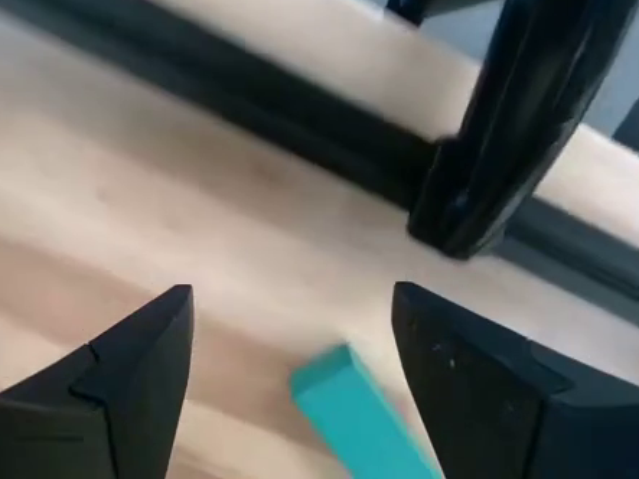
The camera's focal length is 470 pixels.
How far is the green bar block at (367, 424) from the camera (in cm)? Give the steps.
Real span ≈ 2.6 cm
Opposite edges: (331, 451), (392, 407)
Span in the image = sqrt((392 - 331)^2 + (451 - 407)^2) = 75 px
Distance = focal length * real span / span in the image = 470 * 2.6 / 75 = 16.3 cm
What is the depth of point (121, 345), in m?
0.074
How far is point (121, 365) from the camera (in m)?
0.068
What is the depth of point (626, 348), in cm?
16.1
